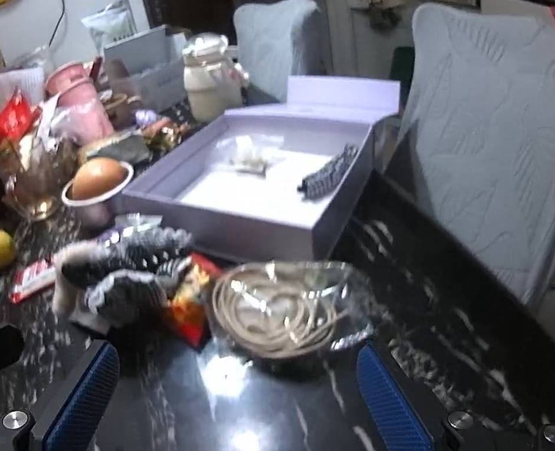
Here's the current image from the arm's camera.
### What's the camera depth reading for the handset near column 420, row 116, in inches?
handset not found

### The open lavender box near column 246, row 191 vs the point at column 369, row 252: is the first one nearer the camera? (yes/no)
no

